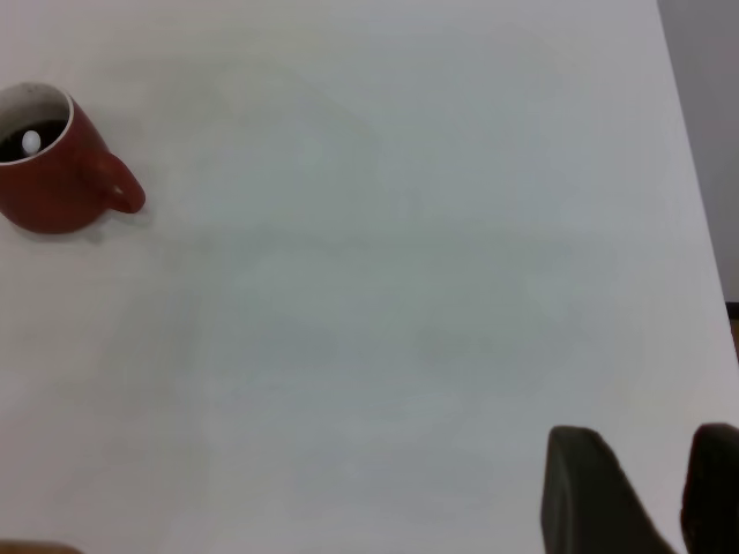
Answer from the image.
1. The cup at (58, 191) is how far from the camera? (Unit: inches) No need to be exact.
About 21 inches.
2. Tell me the distance between the cup at (58, 191) and pixel (678, 349). (Unit: inches) No need to be exact.
About 18 inches.
3. Need the farther of pixel (725, 493) and pixel (477, 526) from the camera.
Pixel (477, 526).
4. What's nearer the camera in this picture, pixel (410, 212) or pixel (283, 406)?
Pixel (283, 406).
5. Taking depth into account, what's the distance between pixel (443, 332) and pixel (725, 493)? (Unit: inches) No need to be exact.
About 16 inches.
6. the depth at pixel (443, 332)? (Unit: inches) No need to be exact.
About 20 inches.
7. 10 inches: is pixel (678, 349) farther than that from the camera?
Yes.
